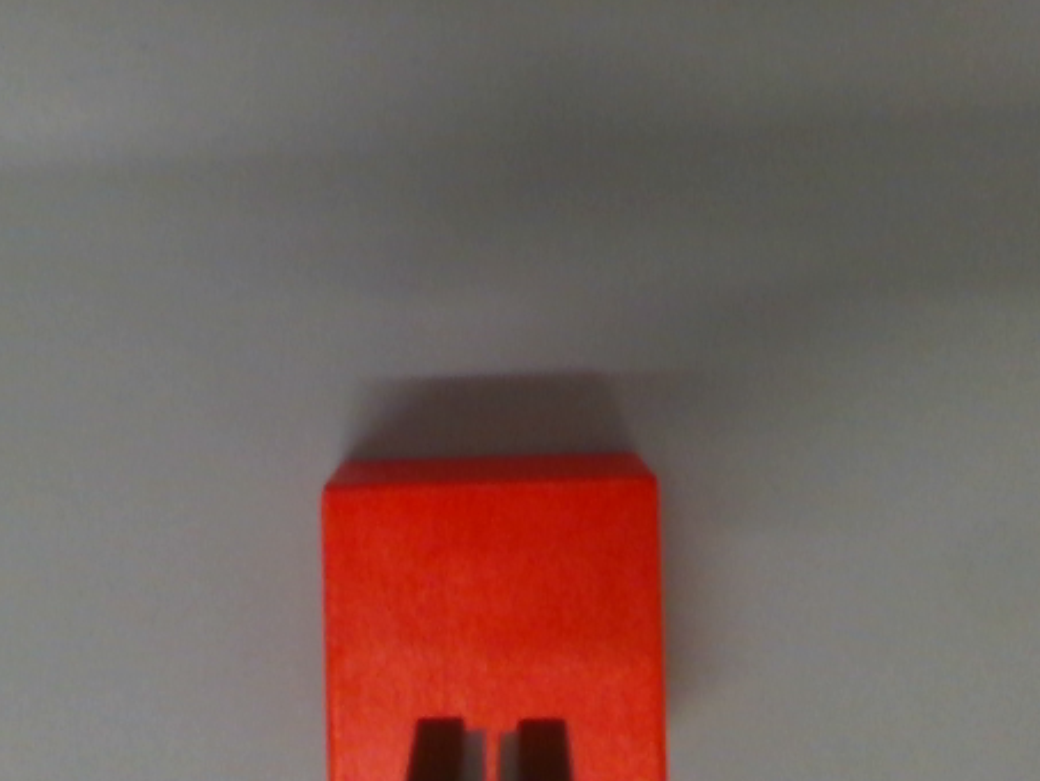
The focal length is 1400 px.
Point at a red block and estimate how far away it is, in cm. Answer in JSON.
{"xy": [490, 584], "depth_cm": 18.3}
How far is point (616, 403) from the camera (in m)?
0.201
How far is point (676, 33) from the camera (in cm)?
19.9
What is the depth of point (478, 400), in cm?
20.1
